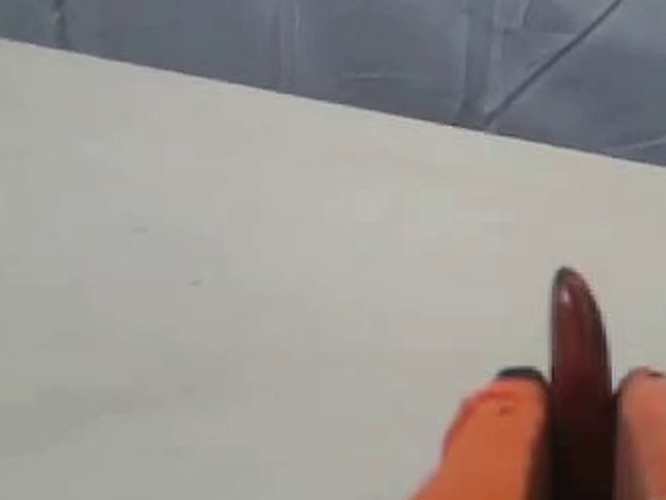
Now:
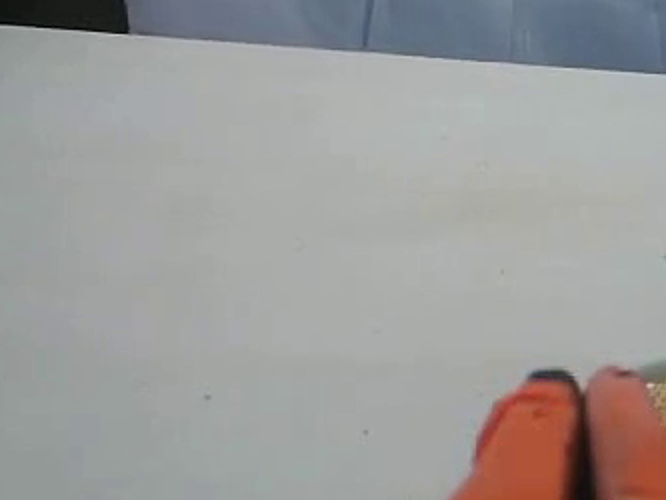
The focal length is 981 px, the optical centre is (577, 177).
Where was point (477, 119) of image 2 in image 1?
[211, 199]
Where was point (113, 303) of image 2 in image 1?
out of view
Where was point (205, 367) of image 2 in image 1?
out of view
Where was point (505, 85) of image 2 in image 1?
[258, 135]
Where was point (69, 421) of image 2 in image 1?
out of view
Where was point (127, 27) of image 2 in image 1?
out of view
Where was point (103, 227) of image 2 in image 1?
out of view
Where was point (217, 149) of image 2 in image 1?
out of view
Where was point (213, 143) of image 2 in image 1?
out of view
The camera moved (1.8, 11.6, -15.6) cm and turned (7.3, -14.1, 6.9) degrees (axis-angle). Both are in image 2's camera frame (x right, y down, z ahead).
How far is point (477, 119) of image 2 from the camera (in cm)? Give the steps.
Same point in image 1: (211, 199)
Lens distortion: small
With the camera's turn undone = (211, 199) rotated by (-7.3, 14.1, -6.9) degrees = (477, 348)
Shift in y = 348 − 119 = 229 px
Pixels from centre = 348 − 177 = 171 px
Depth = (focal length × move down − pixels from centre × move ahead) / shift = (981 × 11.6 − 171 × (-15.6)) / 229 = (11379.6 − (-2667.6)) / 229 = 14047.2 / 229 = 61.3 cm
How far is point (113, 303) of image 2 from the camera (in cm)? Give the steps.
Same point in image 1: out of view, so can't triangulate
Estimated depth ≈ 43.1 cm
